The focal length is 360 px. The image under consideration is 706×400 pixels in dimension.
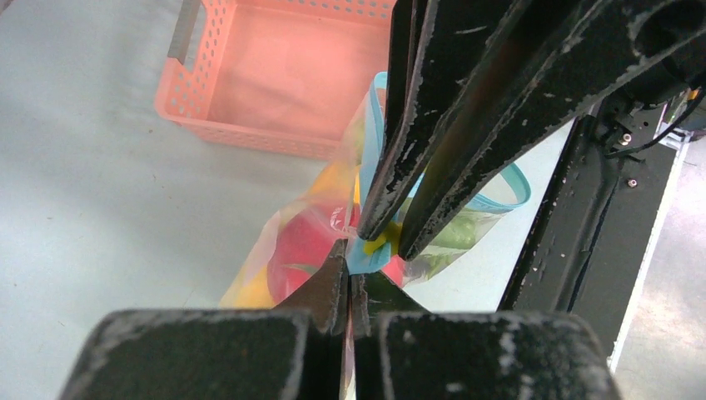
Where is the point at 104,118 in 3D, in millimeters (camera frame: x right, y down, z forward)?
(-301, -98, 426)

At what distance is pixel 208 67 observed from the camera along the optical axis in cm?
41.7

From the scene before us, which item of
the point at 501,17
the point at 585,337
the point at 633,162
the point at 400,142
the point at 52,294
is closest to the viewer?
the point at 585,337

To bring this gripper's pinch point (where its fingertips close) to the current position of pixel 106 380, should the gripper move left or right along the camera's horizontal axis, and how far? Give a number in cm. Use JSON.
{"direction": "left", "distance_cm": 1.9}

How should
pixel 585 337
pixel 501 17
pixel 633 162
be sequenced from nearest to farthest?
1. pixel 585 337
2. pixel 501 17
3. pixel 633 162

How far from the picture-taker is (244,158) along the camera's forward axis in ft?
1.388

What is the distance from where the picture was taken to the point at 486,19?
63 mm

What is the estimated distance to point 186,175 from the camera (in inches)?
16.38

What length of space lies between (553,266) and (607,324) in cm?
8.5

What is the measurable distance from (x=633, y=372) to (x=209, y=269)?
48.3 cm

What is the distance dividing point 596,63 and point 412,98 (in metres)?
0.034

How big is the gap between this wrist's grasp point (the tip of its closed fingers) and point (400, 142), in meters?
0.074

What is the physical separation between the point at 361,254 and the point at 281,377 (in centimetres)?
8.5

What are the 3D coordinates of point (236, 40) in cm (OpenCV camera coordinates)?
(-15.1, -20.2, 44.9)

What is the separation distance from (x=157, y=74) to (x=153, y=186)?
14.3 centimetres

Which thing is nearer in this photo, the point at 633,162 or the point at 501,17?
the point at 501,17

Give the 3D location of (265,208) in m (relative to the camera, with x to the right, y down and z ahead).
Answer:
(-0.103, 0.009, 0.412)

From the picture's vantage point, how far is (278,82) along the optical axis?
17.37 inches

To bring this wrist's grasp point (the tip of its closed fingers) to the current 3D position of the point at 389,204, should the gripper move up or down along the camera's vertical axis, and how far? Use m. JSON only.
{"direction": "up", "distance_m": 0.018}

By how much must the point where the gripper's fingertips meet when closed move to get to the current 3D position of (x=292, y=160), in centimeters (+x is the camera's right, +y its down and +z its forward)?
(-7.3, -6.7, 27.6)

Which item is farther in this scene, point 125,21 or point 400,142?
point 125,21

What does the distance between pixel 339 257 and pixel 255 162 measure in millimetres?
331

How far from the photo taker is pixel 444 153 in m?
0.088

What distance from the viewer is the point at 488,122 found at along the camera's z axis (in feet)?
0.245

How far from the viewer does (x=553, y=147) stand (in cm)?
44.8

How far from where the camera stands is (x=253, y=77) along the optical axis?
0.441 metres
